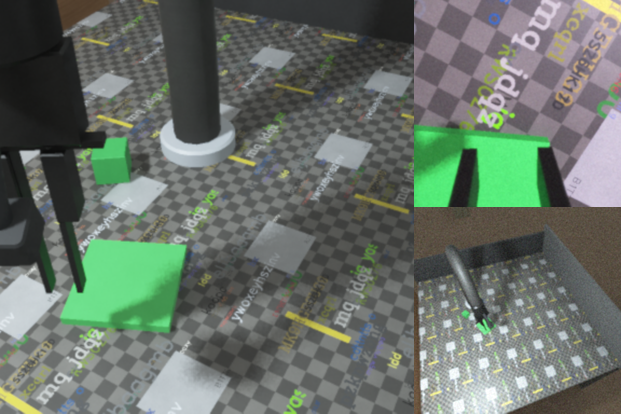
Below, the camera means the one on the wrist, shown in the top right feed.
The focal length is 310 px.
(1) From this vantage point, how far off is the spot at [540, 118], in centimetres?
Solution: It's roughly 17.2 cm from the lens.
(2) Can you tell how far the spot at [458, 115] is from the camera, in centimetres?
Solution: About 16.9 cm from the camera.
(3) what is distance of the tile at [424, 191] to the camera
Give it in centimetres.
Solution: The depth is 17.0 cm.
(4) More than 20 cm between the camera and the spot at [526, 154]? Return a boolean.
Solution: false
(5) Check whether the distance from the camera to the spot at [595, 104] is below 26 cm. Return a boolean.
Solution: true
